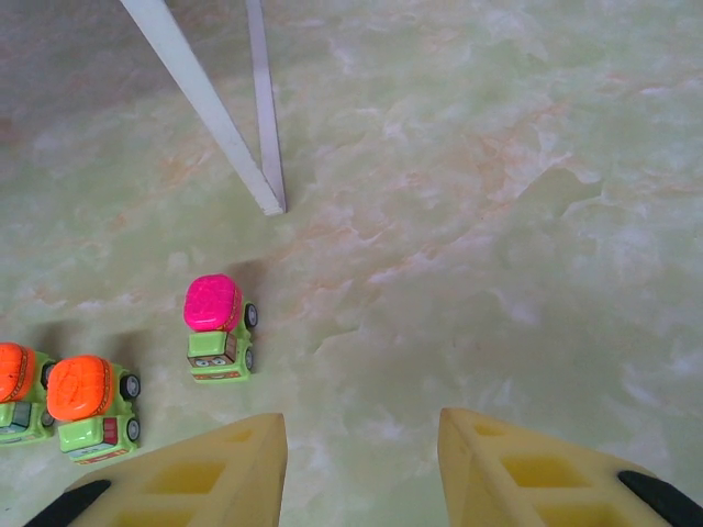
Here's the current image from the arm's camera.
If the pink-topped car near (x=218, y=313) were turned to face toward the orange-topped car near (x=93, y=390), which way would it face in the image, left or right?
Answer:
Left.
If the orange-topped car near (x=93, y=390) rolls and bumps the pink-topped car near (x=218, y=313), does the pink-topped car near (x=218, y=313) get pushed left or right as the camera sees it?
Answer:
Right.
